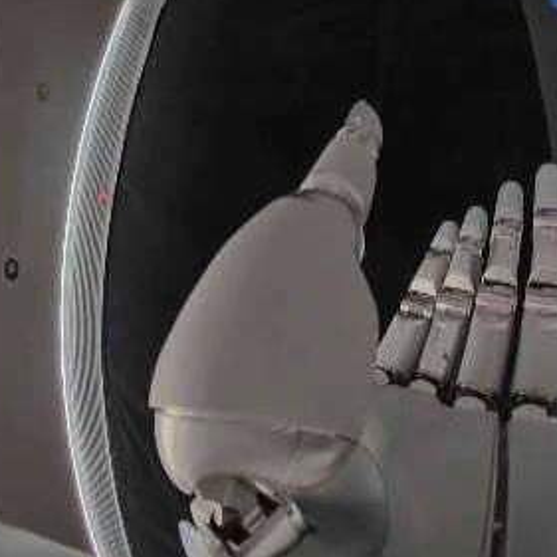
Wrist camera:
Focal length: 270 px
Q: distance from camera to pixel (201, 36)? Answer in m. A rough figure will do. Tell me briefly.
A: 1.04m, roughly.
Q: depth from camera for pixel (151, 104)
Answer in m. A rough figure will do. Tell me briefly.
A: Depth: 1.19m.
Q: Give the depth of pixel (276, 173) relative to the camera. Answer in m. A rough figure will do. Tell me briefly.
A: It's about 0.76m away.
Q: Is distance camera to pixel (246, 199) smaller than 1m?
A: yes
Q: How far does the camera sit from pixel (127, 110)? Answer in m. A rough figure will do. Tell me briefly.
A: Roughly 1.21m from the viewpoint.
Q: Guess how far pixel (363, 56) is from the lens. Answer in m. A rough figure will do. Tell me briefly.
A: Maybe 0.61m.
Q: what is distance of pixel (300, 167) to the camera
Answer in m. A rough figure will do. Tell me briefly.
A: 0.71m.
